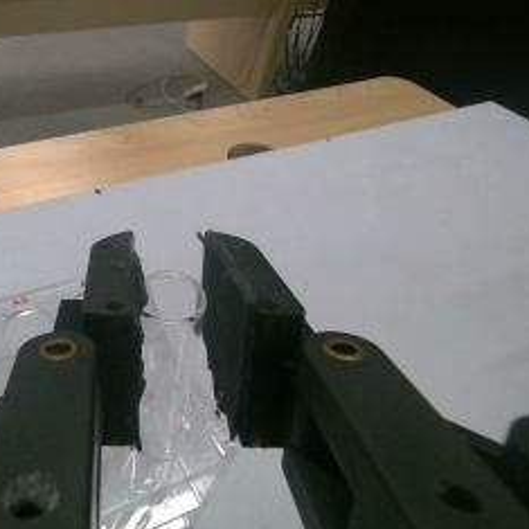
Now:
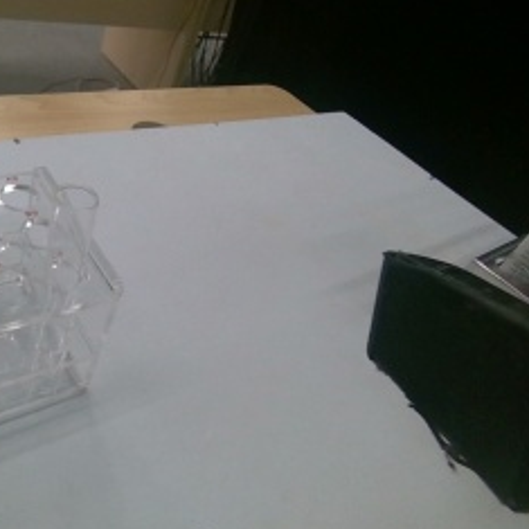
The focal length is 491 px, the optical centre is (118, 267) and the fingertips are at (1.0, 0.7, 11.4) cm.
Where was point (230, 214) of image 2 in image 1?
[359, 261]
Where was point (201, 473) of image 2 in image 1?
out of view
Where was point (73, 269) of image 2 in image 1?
[169, 419]
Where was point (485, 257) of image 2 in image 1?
out of view
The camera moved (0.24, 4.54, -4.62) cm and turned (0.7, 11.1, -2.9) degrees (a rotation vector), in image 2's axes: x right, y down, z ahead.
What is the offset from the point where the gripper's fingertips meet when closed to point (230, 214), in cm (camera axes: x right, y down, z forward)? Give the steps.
Same point in image 1: (359, 261)
Lens distortion: small
With the camera's turn undone = (359, 261) rotated by (-0.7, -11.1, 2.9) degrees = (250, 276)
Parallax in y = 276 - 214 = 62 px
Pixels from centre = 276 - 267 = 9 px
Depth = (focal length * move down - pixels from centre * move ahead) / parallax = (491 * 4.54 - 9 * (-4.62)) / 62 = (2229.14 - (-41.58)) / 62 = 2270.72 / 62 = 36.6 cm
Right of the camera = (x - centre x) * depth / focal length = (230 - 118) * 36.6 / 491 = 8.3 cm
Down from the camera = (y - centre y) * depth / focal length = (214 - 267) * 36.6 / 491 = -4.0 cm
Offset = (right, down, depth) - fingertips = (8.3, -4.0, 36.6) - (1.0, 0.7, 11.4) = (7.3, -4.7, 25.2) cm
Is that point where the fingertips would close? no
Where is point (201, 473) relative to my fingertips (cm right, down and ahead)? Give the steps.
Same point in image 1: out of view, so can't triangulate
Depth ≈ 21.7 cm
Right of the camera = (x - centre x) * depth / focal length = (201 - 118) * 21.7 / 491 = 3.7 cm
Down from the camera = (y - centre y) * depth / focal length = (473 - 267) * 21.7 / 491 = 9.1 cm
Offset = (right, down, depth) - fingertips = (3.7, 9.1, 21.7) - (1.0, 0.7, 11.4) = (2.7, 8.4, 10.3) cm
Is that point where the fingertips would close? no
